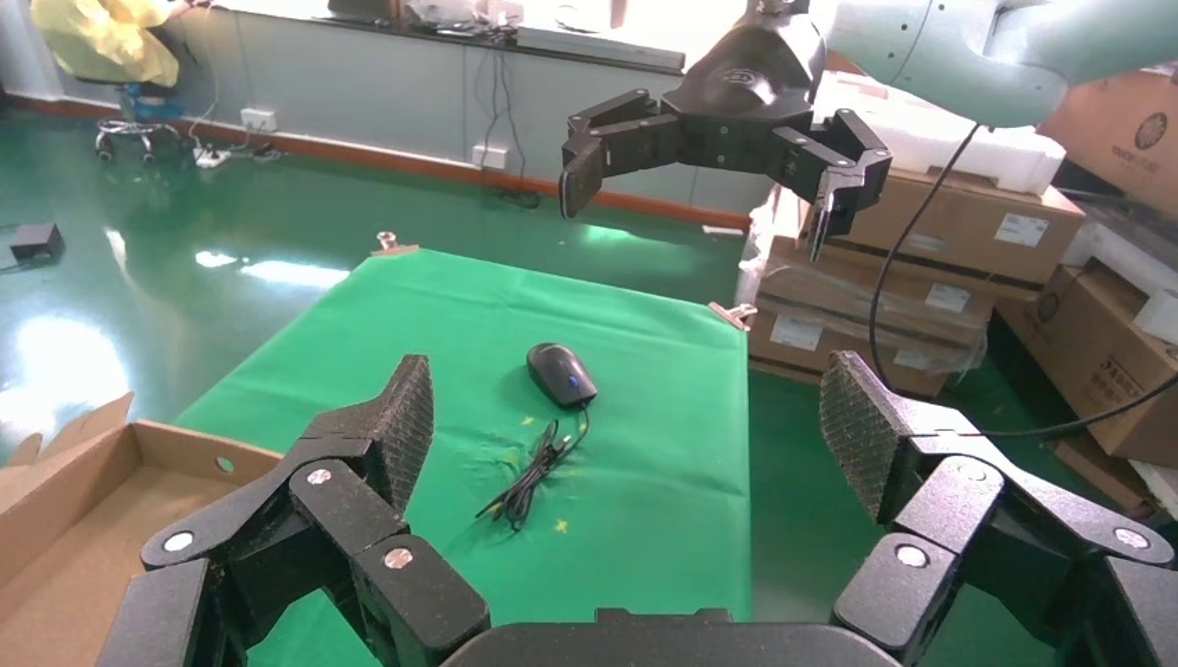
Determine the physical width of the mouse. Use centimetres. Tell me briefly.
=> Just about 6.0 cm.
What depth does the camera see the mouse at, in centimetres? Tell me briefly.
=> About 70.1 cm.
